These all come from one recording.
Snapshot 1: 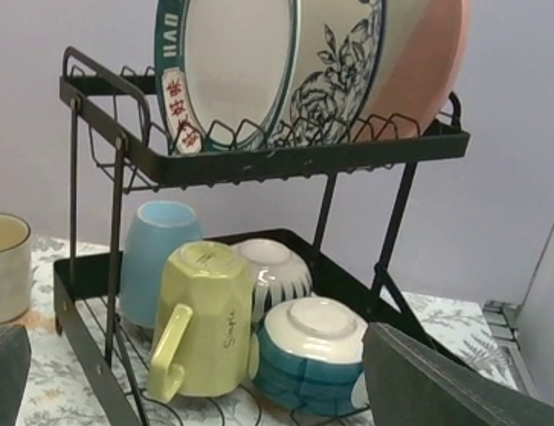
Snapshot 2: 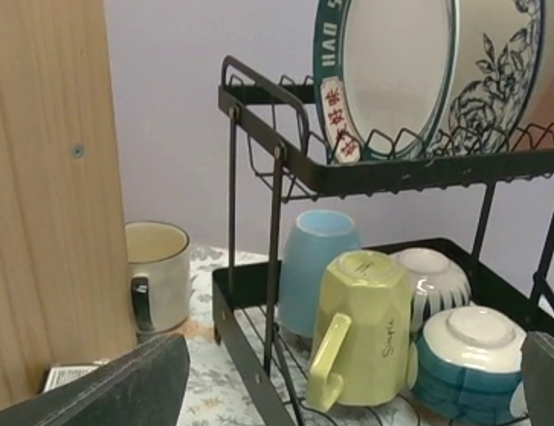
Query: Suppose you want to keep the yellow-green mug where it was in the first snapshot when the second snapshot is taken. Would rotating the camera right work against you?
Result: no
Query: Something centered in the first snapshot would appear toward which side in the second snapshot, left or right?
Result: right
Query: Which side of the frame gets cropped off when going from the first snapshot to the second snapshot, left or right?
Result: right
